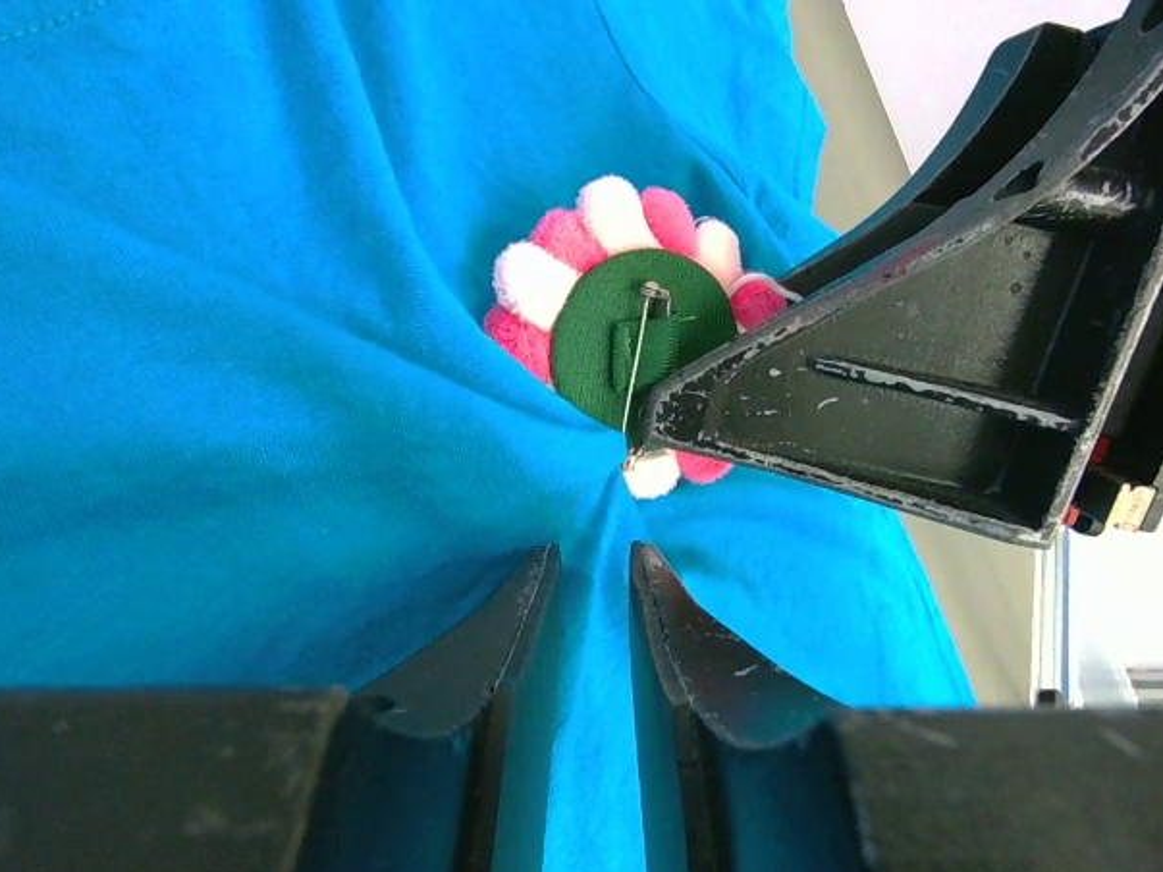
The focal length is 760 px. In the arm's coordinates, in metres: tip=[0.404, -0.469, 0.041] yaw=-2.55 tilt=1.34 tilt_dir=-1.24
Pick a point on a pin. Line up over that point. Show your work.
Pin: pixel (635, 375)
Spot straight below the gripper: (573, 564)
Offset right in the image ~ 0.000 m
Offset up in the image ~ 0.037 m
Image right, in the arm's axes = (cos(yaw), sin(yaw)) = (cos(-2.55), sin(-2.55)) = (-0.830, -0.558)
Image up, in the arm's axes = (-sin(yaw), cos(yaw)) = (0.558, -0.830)
Move = offset right * image right + offset up * image up = 0.000 * (-0.830, -0.558) + 0.037 * (0.558, -0.830) = (0.021, -0.031) m
Goal = tip + move = (0.404, -0.469) + (0.021, -0.031) = (0.425, -0.500) m
Length of the move = sqrt(0.021**2 + (-0.031)**2) = 0.037 m
Lined up to begin with (within 0.02 m)? 0.037 >= 0.02, so no
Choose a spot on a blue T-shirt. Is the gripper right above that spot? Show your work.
Blue T-shirt: pixel (251, 386)
Spot straight below the gripper: (573, 564)
Offset right in the image ~ -0.067 m
Offset up in the image ~ 0.019 m
Image right, in the arm's axes = (cos(yaw), sin(yaw)) = (cos(-2.55), sin(-2.55)) = (-0.830, -0.558)
Image up, in the arm's axes = (-sin(yaw), cos(yaw)) = (0.558, -0.830)
Move = offset right * image right + offset up * image up = -0.067 * (-0.830, -0.558) + 0.019 * (0.558, -0.830) = (0.066, 0.022) m
Goal = tip + move = (0.404, -0.469) + (0.066, 0.022) = (0.470, -0.447) m
Length of the move = sqrt(0.066**2 + 0.022**2) = 0.070 m
Lined up (within 0.02 m)? 0.070 >= 0.02, so no
